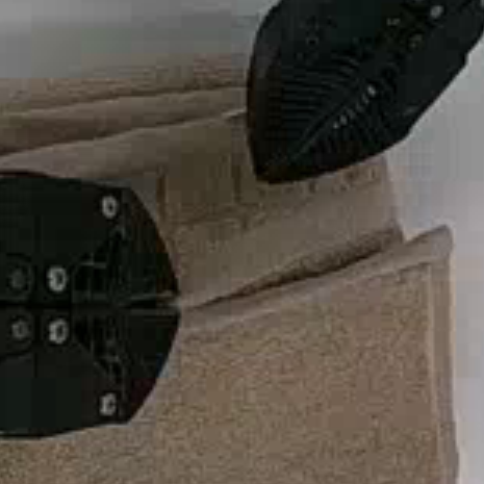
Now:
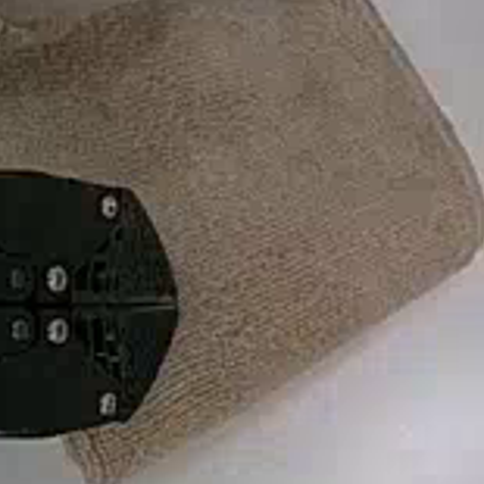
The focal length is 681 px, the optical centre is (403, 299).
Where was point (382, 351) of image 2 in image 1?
out of view
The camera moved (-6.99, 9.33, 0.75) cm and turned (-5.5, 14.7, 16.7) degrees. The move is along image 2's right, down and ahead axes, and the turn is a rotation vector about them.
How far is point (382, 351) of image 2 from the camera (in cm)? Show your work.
Match in image 1: out of view, so can't triangulate
Depth ≈ 32.7 cm
